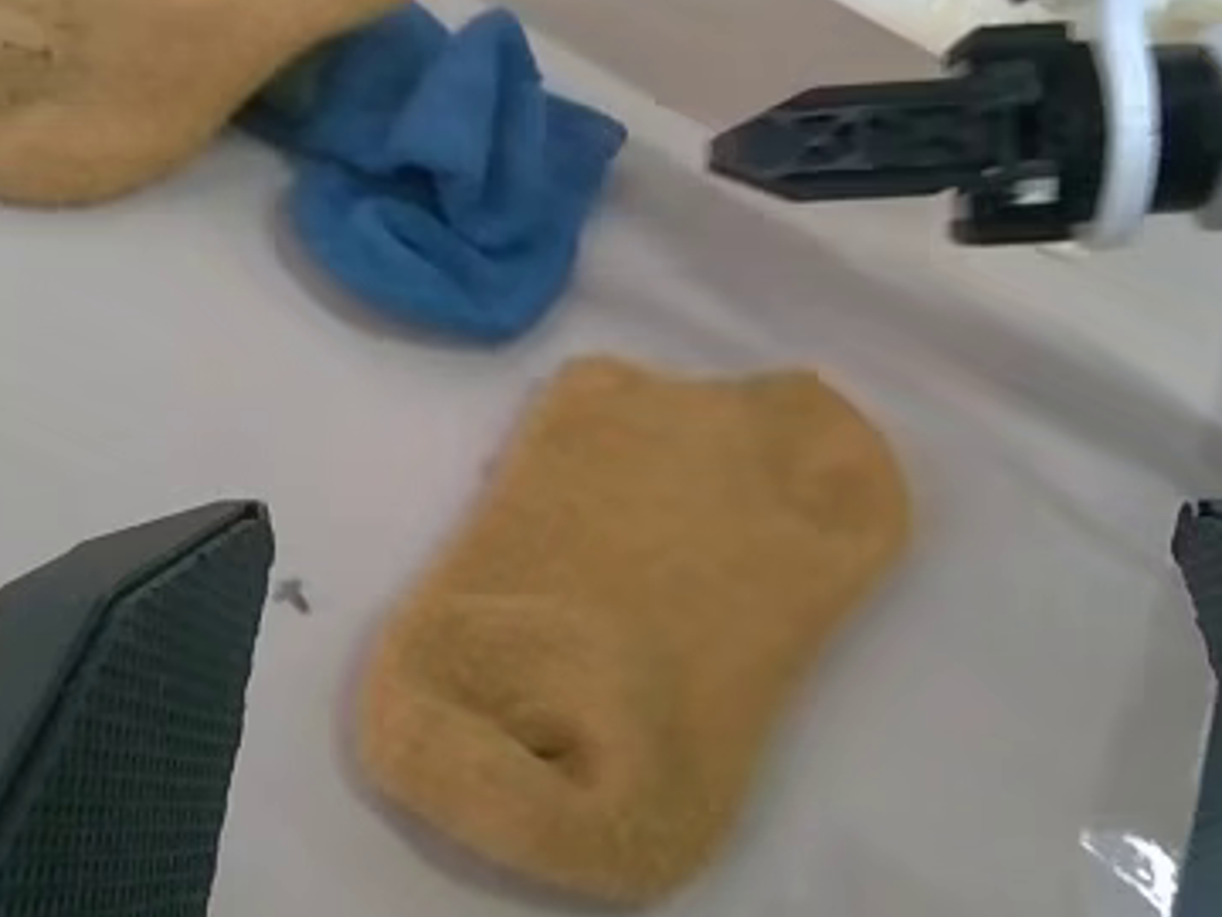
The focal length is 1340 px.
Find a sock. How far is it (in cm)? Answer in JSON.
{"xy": [575, 694], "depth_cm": 24.3}
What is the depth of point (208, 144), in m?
0.362
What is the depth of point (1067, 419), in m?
0.410
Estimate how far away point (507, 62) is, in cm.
38.3
